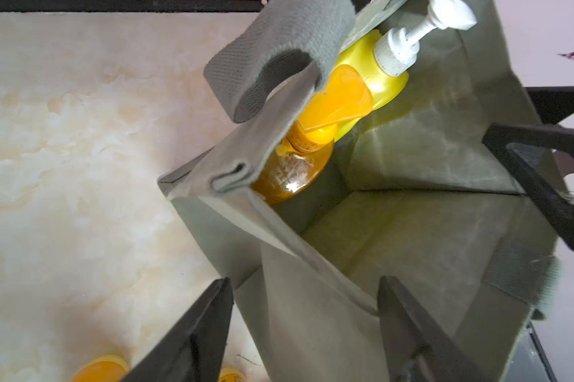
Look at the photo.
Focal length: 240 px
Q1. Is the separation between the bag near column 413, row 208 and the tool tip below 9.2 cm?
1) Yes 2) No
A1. 2

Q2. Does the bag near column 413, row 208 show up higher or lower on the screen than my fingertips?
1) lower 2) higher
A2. 2

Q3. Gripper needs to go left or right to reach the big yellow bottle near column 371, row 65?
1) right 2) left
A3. 1

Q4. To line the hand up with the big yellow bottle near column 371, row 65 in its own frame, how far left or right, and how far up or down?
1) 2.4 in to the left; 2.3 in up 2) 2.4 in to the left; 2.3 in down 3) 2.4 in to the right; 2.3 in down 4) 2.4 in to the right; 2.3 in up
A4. 4

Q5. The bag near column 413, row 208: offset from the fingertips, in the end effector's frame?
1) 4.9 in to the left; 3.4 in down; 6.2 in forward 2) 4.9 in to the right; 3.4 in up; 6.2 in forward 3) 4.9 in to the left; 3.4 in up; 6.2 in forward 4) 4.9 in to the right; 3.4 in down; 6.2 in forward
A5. 4

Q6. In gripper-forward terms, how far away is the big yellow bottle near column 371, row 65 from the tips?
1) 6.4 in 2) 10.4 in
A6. 1

